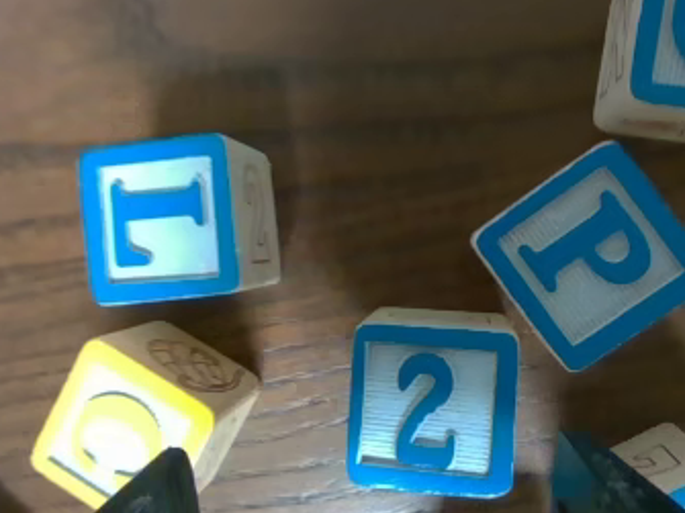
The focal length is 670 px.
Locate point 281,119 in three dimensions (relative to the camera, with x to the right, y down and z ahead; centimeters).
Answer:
(-1.4, -3.2, 15.4)

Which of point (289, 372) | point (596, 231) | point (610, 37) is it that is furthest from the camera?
point (289, 372)

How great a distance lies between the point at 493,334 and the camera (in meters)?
0.115

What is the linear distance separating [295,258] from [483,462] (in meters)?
0.063

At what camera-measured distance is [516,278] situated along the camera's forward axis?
114mm

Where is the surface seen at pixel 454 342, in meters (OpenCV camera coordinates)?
(0.020, 0.015, 0.116)

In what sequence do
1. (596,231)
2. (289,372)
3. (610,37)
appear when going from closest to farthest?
1. (596,231)
2. (610,37)
3. (289,372)

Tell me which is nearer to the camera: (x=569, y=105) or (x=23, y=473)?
(x=569, y=105)

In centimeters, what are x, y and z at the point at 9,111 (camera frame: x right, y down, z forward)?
(-8.3, -3.6, 16.6)

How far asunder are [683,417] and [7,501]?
6.33 inches

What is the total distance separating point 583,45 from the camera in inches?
5.60

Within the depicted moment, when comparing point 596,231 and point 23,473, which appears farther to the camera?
point 23,473

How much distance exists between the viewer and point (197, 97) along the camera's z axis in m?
0.157

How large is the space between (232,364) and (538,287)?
7.3 cm

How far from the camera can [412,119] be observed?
14.9 centimetres

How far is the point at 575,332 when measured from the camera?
11.2 cm

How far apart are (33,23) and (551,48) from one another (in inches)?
4.88

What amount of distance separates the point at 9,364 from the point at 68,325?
19mm

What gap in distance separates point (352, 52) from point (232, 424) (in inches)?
3.41

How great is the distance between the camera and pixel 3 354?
166mm

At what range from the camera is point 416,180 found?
5.84 inches

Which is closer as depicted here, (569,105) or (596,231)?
(596,231)

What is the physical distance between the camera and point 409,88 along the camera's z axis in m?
0.149
